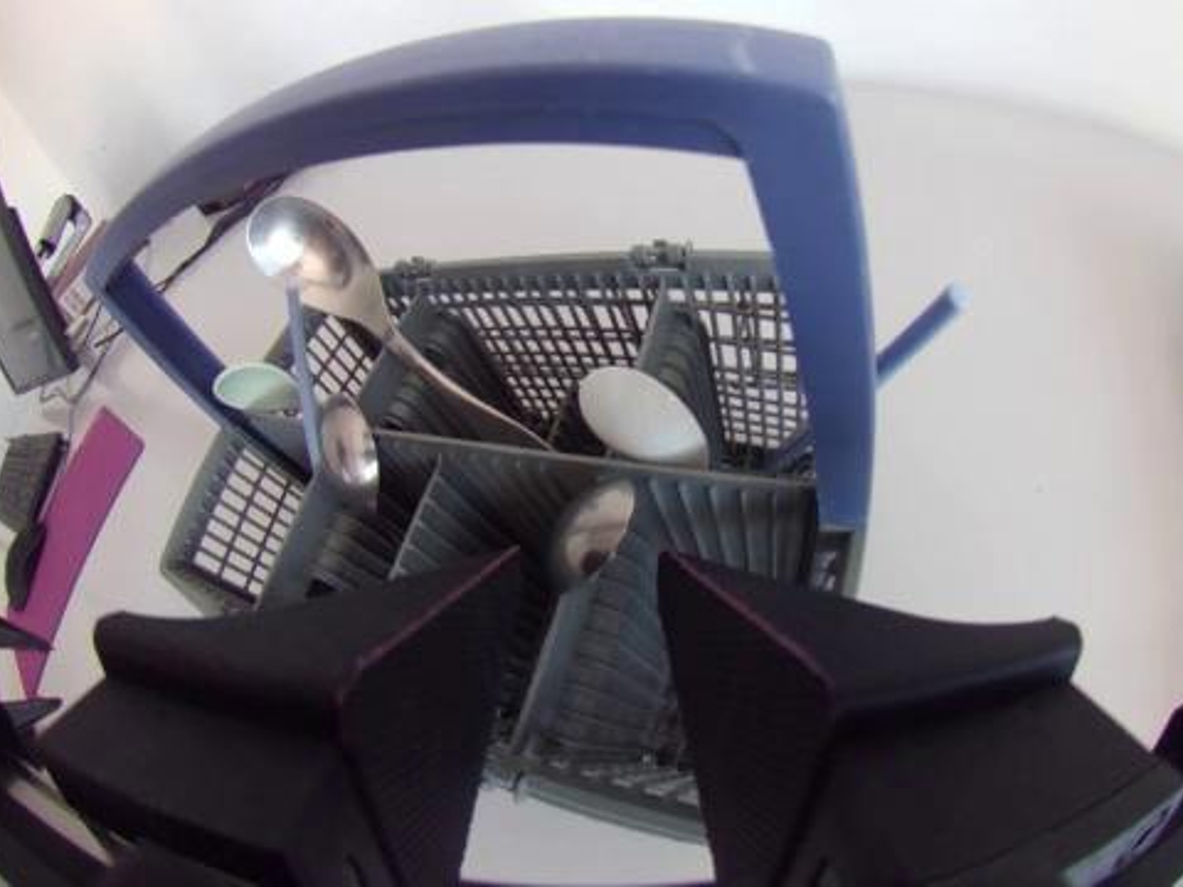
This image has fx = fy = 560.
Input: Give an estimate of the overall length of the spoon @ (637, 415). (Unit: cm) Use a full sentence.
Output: Taking its longest dimension, the spoon @ (637, 415) measures about 3.0 cm.
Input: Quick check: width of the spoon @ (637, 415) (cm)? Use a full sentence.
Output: The estimated width of the spoon @ (637, 415) is 1.8 cm.
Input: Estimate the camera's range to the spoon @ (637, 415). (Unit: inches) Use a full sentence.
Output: From the viewpoint of this photo, the spoon @ (637, 415) is 5.0 in away.
